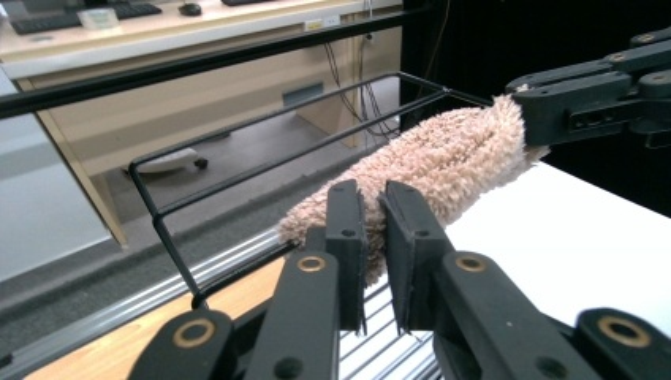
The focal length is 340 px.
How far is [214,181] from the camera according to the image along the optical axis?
5.512ft

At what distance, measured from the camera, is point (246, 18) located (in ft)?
3.98

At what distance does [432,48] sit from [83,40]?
1181 mm

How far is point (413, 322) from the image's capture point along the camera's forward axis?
8.1 centimetres

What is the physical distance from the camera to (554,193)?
0.55 m

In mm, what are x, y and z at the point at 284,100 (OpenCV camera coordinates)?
(-227, -392, 1500)

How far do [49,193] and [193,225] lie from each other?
1.602 ft

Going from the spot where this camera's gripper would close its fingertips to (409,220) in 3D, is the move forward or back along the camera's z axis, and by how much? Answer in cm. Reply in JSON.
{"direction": "back", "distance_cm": 3.1}

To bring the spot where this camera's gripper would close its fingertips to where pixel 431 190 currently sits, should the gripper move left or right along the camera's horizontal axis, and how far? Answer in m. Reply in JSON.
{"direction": "right", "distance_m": 0.026}

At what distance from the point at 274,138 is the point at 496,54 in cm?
119.7

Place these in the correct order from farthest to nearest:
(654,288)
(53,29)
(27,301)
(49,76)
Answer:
(27,301)
(53,29)
(49,76)
(654,288)

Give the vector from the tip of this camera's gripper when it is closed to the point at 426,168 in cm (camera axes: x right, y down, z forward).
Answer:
(2.6, -1.6, 2.3)

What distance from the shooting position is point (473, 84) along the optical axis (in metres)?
1.48

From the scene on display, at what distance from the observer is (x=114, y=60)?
1.03 meters

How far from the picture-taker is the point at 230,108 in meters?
1.37

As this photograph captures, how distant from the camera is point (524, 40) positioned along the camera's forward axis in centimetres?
125.0

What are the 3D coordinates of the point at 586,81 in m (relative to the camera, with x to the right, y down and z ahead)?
(0.099, -0.043, 0.135)

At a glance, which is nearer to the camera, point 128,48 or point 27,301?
point 128,48

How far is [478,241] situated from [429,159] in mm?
385

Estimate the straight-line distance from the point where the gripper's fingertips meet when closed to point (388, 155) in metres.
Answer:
0.04

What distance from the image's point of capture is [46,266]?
1209 mm

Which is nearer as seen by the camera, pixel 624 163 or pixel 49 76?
pixel 49 76

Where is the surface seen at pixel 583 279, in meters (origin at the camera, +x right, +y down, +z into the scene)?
(0.306, 0.110, 0.422)

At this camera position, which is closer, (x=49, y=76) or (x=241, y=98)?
(x=49, y=76)

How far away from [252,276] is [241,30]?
102.5cm

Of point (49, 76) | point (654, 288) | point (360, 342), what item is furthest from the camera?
point (49, 76)

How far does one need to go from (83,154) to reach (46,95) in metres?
0.47
